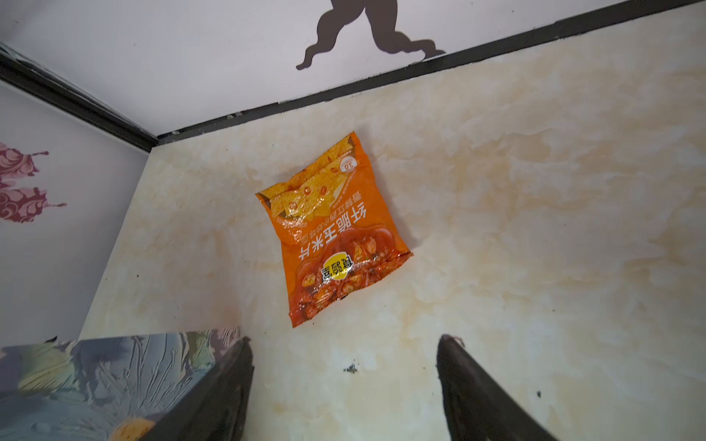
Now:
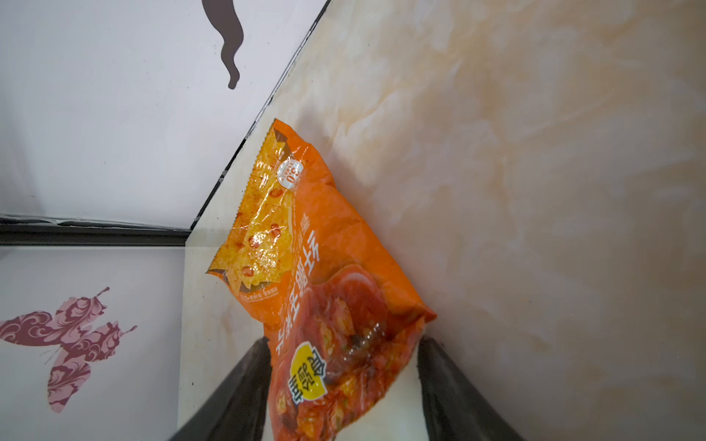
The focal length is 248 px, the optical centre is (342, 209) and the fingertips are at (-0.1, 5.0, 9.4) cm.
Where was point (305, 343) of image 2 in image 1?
[342, 252]
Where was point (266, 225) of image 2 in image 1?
[319, 184]
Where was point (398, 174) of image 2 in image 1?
[410, 195]
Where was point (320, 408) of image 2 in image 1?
[335, 285]
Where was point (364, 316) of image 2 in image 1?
[382, 247]
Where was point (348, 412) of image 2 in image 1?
[356, 286]
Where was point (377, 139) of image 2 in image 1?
[404, 174]
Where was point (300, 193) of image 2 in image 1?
[355, 179]
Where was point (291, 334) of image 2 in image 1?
[322, 248]
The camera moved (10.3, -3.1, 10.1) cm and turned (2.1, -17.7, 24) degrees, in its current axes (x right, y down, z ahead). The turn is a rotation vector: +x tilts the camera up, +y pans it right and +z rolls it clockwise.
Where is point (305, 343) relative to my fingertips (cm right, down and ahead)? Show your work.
Match in image 1: (342, 252)
Lens distortion: small
Corrected for the turn = (342, 252) rotated by (-2.1, 17.7, -24) degrees = (440, 244)
Parallax in x = 440 − 305 = 135 px
Pixels from centre = 440 − 342 = 98 px
Depth = (focal length × move right − pixels from centre × move ahead) / parallax = (248 × 10.3 − 98 × 10.1) / 135 = (2554.4 − 989.8) / 135 = 1564.6 / 135 = 11.6 cm
Right of the camera ≈ -1.8 cm
Down from the camera ≈ 5.9 cm
Offset = (right, down, depth) − fingertips = (-1.8, 5.9, 11.6) − (-0.1, 5.0, 9.4) = (-1.7, 0.9, 2.2) cm
Would the fingertips close on that exact spot? no
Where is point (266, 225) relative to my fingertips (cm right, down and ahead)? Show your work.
Match in image 1: (319, 184)
Lens distortion: small
Corrected for the turn = (319, 184) rotated by (-2.1, 17.7, -24) degrees = (388, 188)
Parallax in x = 388 − 266 = 122 px
Pixels from centre = 388 − 342 = 46 px
Depth = (focal length × move right − pixels from centre × move ahead) / parallax = (248 × 10.3 − 46 × 10.1) / 122 = (2554.4 − 464.6) / 122 = 2089.8 / 122 = 17.1 cm
Right of the camera = (x − centre x) × depth / focal length = (266 − 342) × 17.1 / 248 = -5.2 cm
Down from the camera = (y − centre y) × depth / focal length = (225 − 209) × 17.1 / 248 = 1.1 cm
Offset = (right, down, depth) − fingertips = (-5.2, 1.1, 17.1) − (-0.1, 5.0, 9.4) = (-5.1, -3.9, 7.7) cm
Would the fingertips close on that exact spot? no
